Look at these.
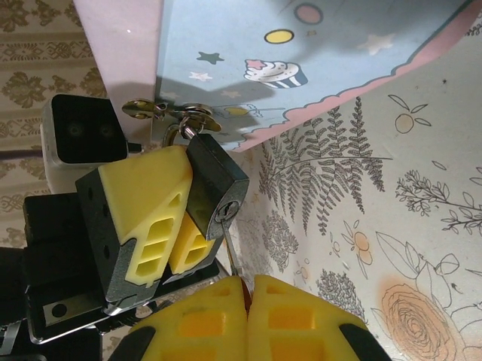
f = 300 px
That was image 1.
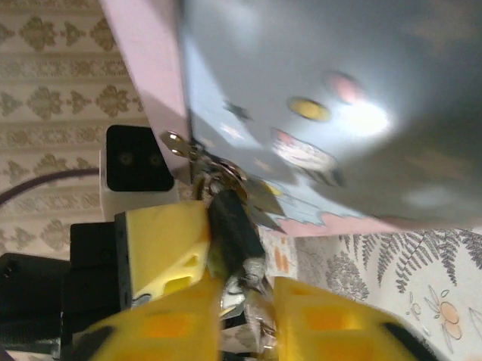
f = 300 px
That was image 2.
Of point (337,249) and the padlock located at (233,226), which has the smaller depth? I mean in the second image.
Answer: The padlock located at (233,226) is closer.
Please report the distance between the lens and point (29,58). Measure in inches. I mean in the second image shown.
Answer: That's 24.0in.
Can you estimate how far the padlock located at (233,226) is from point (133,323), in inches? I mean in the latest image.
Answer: Close to 1.5in.
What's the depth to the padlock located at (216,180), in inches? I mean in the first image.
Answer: Maybe 4.1in.
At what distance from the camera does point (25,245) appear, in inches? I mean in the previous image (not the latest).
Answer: It's 22.8in away.
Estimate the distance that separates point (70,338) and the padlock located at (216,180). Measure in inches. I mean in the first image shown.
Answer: Best guess: 8.1in.
